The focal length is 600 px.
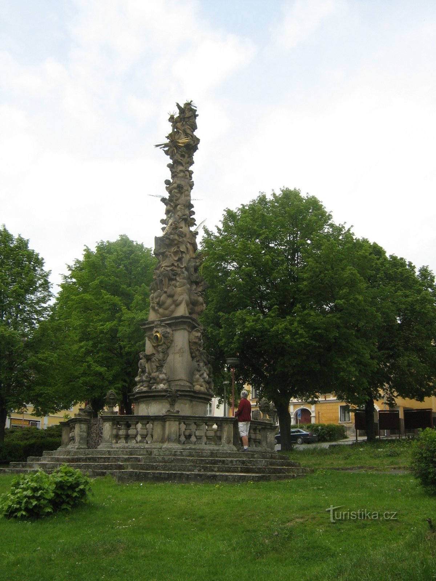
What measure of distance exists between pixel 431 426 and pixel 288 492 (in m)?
21.9

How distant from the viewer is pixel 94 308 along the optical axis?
106 ft

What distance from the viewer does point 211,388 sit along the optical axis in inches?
771

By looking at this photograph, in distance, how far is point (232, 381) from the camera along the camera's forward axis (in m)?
26.9

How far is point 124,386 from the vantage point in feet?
101

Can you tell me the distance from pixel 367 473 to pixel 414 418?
18.3 meters

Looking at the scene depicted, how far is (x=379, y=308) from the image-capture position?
102 ft

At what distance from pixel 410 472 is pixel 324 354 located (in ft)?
42.0

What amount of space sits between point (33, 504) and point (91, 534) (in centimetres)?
139

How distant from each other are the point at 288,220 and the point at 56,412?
15.4m

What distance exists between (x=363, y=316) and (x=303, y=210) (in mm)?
6405

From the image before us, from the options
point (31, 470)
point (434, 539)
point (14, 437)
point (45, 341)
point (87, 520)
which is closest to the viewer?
point (434, 539)

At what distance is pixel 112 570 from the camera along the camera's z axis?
7.32 meters

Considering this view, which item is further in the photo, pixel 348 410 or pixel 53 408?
pixel 348 410

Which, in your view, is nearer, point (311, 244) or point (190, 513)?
point (190, 513)

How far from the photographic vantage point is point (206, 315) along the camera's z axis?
98.4ft

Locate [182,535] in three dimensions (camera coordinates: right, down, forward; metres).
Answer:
(-0.53, 3.61, 8.86)

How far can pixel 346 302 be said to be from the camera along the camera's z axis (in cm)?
2752

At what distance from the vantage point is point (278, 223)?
3056 centimetres

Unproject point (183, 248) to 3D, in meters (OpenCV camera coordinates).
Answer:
(-1.16, -1.40, 20.33)

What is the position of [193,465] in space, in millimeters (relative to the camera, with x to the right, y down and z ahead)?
(-576, 4114, 14133)

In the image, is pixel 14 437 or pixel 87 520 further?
pixel 14 437

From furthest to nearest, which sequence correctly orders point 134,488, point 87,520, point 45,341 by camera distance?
point 45,341 > point 134,488 > point 87,520
